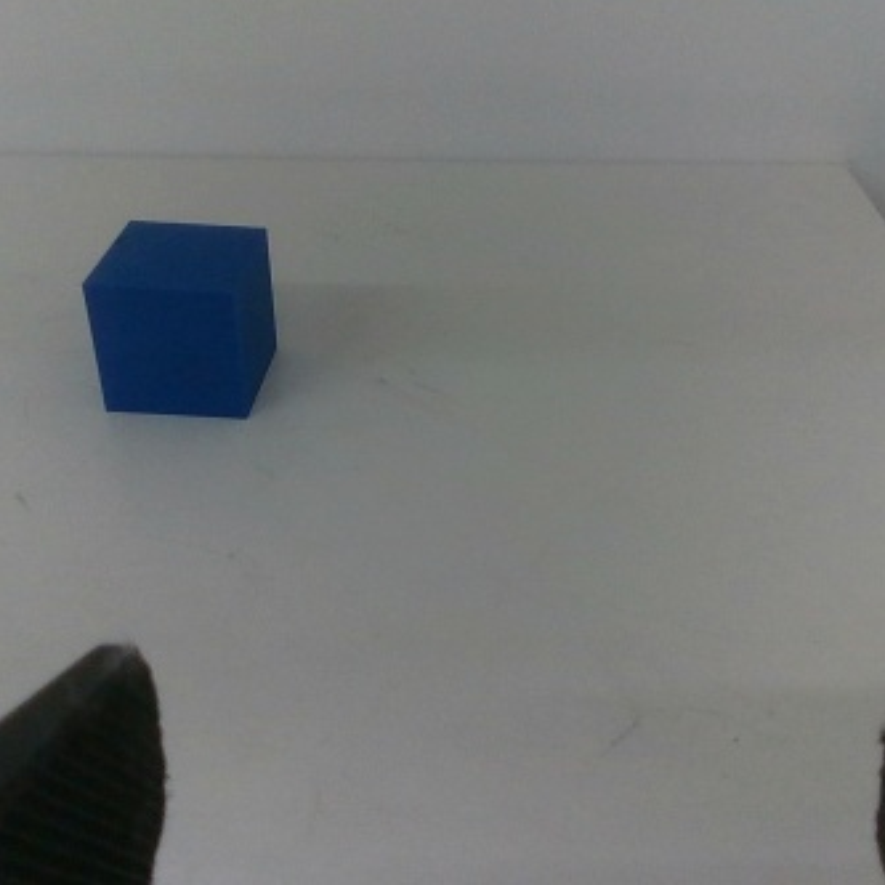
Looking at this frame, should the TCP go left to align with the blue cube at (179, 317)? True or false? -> True
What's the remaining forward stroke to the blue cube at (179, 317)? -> 291 mm
